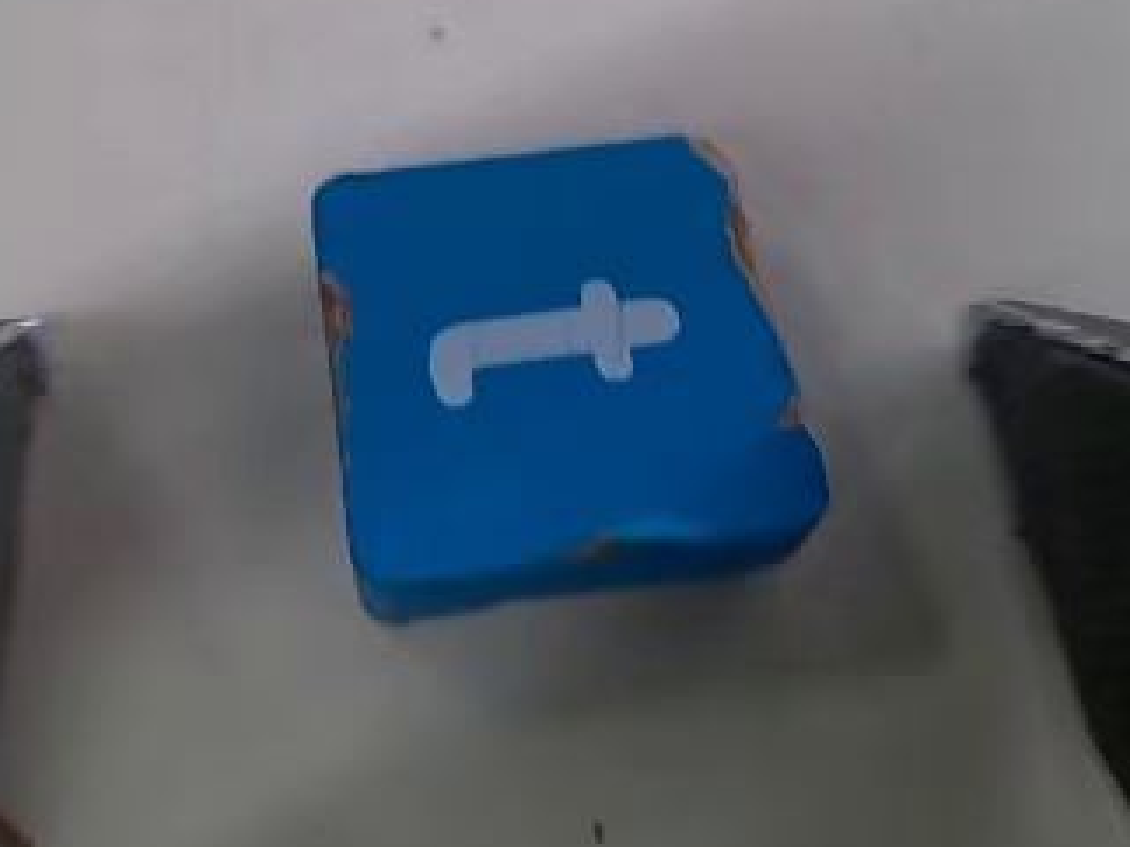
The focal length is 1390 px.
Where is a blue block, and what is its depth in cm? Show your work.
Position in the image: (561, 369)
Endpoints: (337, 403), (781, 340)
Apparent size = sqrt((781 - 337)**2 + (403 - 340)**2) = 448 px
Actual size ~ 3.0 cm
Depth = focal length * actual size / apparent size = 1390 * 3.0 / 448 = 9.3 cm
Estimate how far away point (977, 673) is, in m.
0.093
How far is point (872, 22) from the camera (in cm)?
12.0
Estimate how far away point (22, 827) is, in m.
0.089
